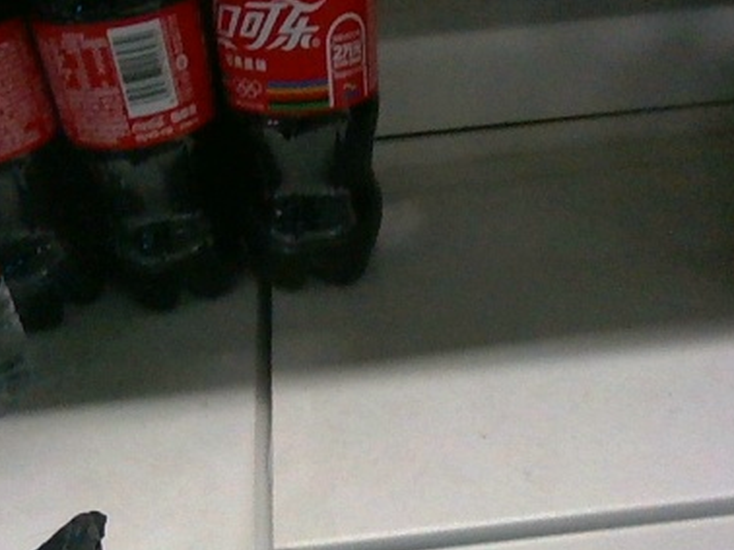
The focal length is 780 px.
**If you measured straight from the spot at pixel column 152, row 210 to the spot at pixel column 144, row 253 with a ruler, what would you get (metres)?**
Around 0.025 metres

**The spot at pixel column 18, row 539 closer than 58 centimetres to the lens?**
Yes

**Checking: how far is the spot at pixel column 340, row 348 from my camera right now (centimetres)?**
Around 37.3 centimetres

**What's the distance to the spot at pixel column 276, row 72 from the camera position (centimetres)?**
Around 36.1 centimetres

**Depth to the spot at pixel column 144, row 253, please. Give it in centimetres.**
Around 39.9 centimetres

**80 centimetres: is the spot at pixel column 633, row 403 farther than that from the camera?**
No

